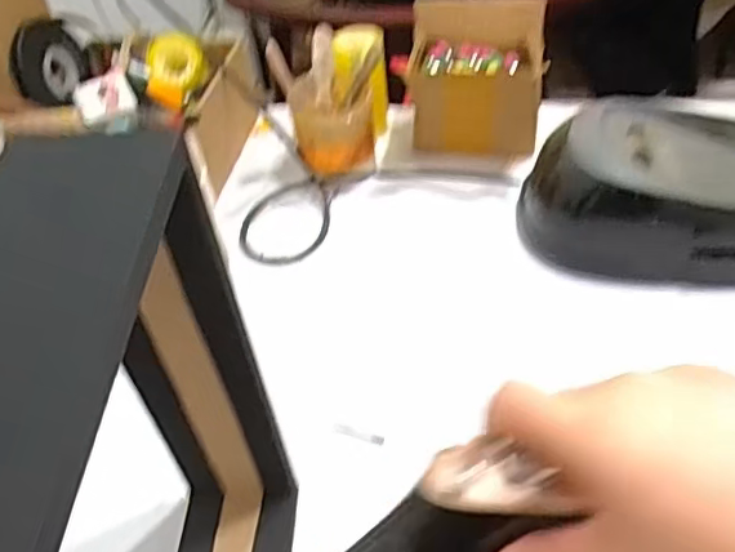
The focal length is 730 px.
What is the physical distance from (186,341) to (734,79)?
1798 mm

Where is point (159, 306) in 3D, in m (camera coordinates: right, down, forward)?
(-0.110, 0.016, 0.385)

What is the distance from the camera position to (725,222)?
631 mm

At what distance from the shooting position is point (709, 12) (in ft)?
5.941

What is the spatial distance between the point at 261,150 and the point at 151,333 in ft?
1.454

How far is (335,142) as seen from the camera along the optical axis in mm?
707

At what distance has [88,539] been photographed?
478mm

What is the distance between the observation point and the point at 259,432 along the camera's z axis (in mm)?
442

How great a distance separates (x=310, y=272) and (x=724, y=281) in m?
0.348

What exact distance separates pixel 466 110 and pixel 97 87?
1.162ft

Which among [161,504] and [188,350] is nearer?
[188,350]

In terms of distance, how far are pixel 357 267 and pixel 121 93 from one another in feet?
0.925

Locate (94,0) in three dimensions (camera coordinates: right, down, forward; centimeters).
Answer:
(-36.0, -36.4, 96.7)

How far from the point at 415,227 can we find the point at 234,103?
23.8 cm

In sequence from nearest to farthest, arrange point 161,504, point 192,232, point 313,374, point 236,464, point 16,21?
point 192,232, point 236,464, point 161,504, point 313,374, point 16,21

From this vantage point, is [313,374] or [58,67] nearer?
[313,374]

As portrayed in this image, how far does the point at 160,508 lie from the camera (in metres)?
0.517

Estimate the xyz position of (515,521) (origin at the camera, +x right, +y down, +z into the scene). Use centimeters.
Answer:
(5.8, 9.7, 28.9)

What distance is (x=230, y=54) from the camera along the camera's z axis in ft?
2.448

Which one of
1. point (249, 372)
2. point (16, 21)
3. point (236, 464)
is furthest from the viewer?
point (16, 21)

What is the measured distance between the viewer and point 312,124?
0.698 metres

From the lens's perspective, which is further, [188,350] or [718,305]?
[718,305]

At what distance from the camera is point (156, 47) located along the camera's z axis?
2.386 ft
